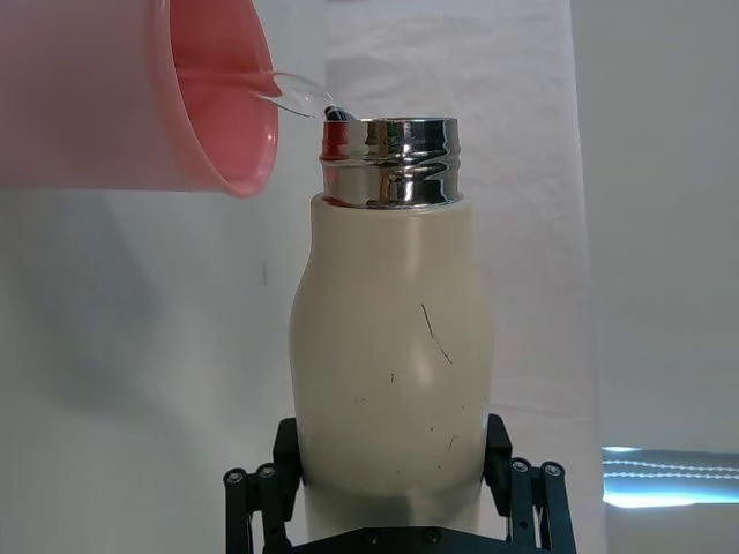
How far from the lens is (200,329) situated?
26.6 centimetres

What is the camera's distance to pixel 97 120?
0.374 feet

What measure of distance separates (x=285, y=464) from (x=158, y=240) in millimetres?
138

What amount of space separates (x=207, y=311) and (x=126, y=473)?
0.325 feet

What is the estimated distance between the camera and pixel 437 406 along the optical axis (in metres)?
0.13

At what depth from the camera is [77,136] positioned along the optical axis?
0.389ft

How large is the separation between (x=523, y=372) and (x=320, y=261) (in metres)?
0.47

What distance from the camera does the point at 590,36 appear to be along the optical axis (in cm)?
73.0

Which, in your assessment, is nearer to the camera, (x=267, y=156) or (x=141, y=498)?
(x=267, y=156)

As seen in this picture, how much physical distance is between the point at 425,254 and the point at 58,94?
0.10 m

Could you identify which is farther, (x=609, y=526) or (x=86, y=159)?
(x=609, y=526)

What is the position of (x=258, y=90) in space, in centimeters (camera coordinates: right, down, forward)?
(-3.9, -6.8, 16.2)

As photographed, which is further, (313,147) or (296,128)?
(313,147)

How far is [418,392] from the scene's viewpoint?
0.12 meters

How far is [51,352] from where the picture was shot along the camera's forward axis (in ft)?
0.55

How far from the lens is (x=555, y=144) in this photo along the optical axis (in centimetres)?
56.5

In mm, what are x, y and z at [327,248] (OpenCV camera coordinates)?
(-11, -8, 123)

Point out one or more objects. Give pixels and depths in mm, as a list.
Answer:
- cup lid (174,104): 107 mm
- thermos (393,347): 120 mm
